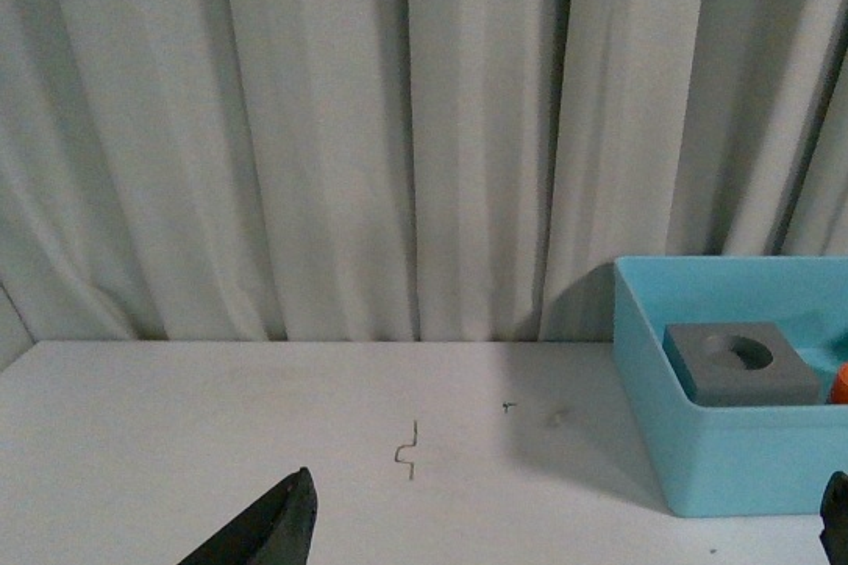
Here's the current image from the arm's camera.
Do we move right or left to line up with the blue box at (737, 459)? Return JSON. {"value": "right"}
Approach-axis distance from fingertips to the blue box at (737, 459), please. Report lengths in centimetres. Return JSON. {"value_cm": 23.7}
